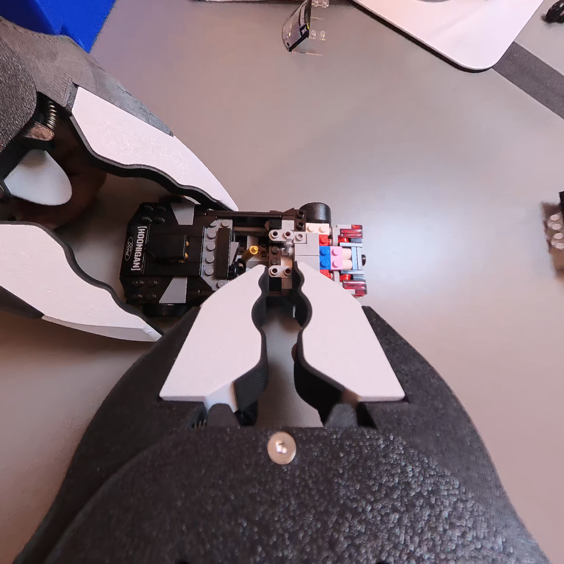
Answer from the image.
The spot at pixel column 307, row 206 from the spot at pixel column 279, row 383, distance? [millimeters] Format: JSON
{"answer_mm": 120}
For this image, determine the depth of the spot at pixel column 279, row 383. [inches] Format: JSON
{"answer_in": 6}
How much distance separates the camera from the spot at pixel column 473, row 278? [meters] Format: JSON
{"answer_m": 0.18}
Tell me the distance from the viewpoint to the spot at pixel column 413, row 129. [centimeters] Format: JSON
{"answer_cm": 21}
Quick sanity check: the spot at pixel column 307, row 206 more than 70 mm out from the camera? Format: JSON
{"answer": true}
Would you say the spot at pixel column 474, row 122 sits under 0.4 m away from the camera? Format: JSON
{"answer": true}
